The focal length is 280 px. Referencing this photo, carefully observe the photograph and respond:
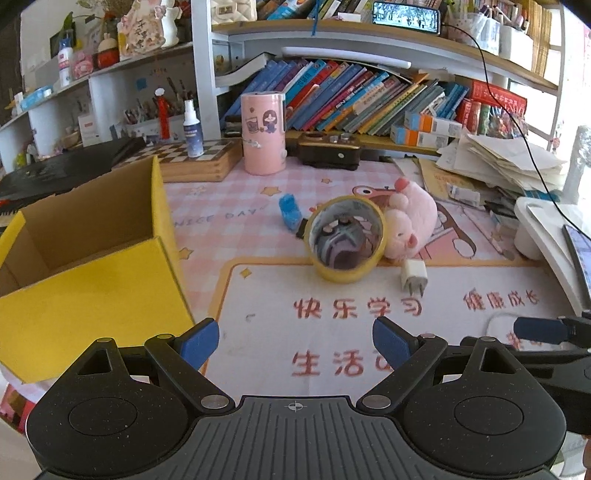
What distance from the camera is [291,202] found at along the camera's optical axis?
0.37 m

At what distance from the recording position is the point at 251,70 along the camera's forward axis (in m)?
0.53

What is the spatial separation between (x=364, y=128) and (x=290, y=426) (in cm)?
71.2

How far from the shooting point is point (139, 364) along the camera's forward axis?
8.0cm

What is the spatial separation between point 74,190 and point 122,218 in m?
0.09

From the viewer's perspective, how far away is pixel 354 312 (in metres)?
0.27

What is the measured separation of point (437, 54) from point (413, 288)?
651 mm

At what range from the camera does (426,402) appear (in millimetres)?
56

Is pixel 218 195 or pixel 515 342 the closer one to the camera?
pixel 515 342

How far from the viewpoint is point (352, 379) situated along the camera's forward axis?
0.21 meters

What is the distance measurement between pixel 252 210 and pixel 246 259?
0.12m

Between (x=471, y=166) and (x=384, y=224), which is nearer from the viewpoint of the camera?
(x=384, y=224)

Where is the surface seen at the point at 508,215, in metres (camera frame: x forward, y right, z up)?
(0.414, 0.407, 0.076)

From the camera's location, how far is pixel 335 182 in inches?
19.93

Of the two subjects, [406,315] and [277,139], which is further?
[277,139]

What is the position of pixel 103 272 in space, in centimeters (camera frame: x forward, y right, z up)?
(16.2, -13.8, -1.3)

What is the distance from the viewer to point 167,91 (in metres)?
0.73

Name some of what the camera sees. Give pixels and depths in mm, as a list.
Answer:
- white charger plug (414,277): 276 mm
- dark case (329,151): 534 mm
- pink plush toy (410,218): 303 mm
- pink canister (263,133): 474 mm
- open yellow cardboard box (89,281): 158 mm
